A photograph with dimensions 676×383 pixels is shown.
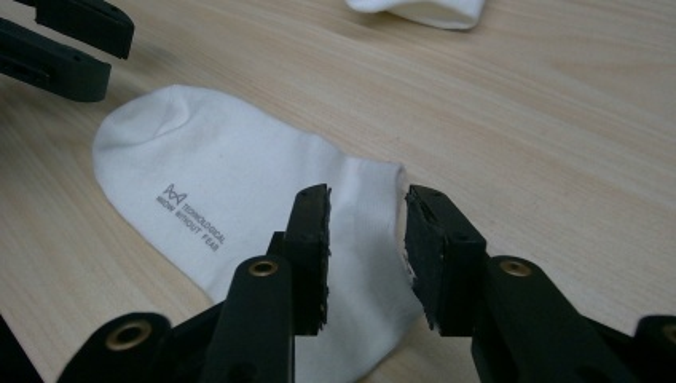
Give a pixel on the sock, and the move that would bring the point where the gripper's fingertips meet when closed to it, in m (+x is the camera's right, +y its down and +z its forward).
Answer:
[222,184], offset (-0.062, -0.010, 0.047)

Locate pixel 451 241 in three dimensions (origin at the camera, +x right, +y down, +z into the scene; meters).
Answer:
(0.024, 0.011, 0.072)

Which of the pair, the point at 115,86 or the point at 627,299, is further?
the point at 115,86

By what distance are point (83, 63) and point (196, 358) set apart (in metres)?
0.155

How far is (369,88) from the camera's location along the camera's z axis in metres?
0.177

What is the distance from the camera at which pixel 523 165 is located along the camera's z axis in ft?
0.475

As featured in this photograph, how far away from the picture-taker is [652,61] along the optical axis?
162 mm

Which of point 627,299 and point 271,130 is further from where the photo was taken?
point 271,130

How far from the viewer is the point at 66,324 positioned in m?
0.137

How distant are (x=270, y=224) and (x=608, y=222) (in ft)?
0.429

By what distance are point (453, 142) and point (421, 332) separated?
82 millimetres

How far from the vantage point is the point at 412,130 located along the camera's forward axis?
0.529 feet

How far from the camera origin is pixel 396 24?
199mm

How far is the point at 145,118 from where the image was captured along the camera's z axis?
0.185m

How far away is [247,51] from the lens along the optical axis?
205 mm

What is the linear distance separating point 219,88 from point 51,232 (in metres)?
0.107

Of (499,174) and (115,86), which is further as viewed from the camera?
(115,86)

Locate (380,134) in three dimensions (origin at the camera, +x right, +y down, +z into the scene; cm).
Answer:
(2.0, -2.6, 16.2)
